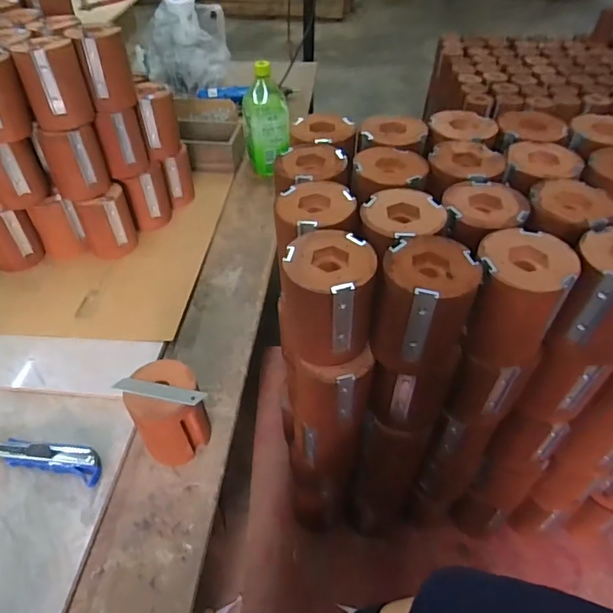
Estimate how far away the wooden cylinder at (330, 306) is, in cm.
43.8
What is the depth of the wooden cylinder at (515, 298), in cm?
43.2
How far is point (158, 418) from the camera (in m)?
0.508
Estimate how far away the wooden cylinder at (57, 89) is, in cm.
66.8
